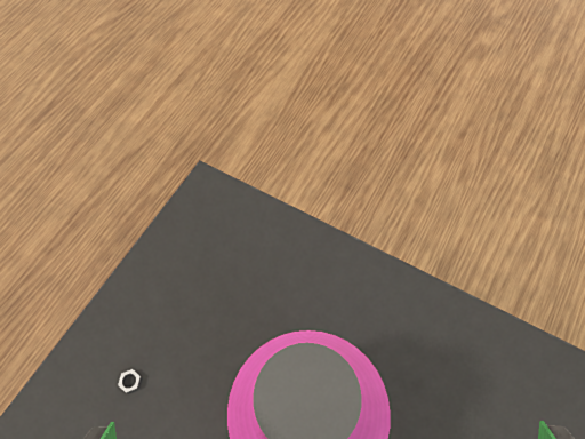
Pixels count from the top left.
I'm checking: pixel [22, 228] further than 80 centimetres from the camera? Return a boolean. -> True
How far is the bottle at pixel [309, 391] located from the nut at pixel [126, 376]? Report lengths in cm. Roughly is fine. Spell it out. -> Fourteen centimetres
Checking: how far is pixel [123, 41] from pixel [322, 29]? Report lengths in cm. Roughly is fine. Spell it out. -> Fifty-one centimetres
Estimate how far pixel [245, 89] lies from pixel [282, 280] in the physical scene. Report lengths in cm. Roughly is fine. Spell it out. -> One hundred centimetres
